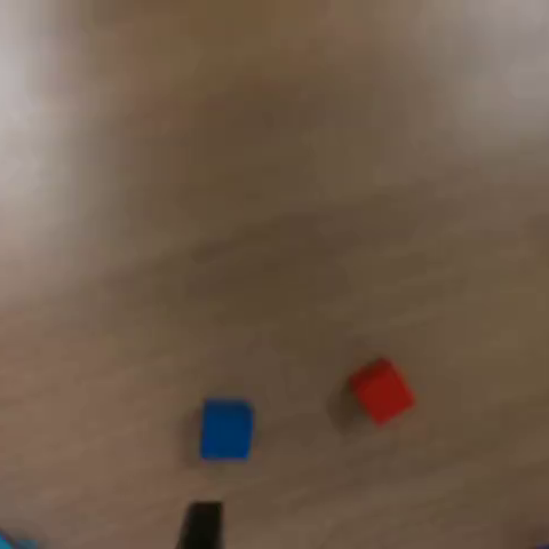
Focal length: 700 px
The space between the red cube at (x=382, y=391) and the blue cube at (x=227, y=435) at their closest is 5.6 cm.
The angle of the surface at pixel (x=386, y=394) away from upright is 84 deg.
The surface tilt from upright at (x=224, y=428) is 83 deg.
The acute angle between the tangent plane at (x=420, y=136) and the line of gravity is 90 deg.
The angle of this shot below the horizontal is 82 deg.
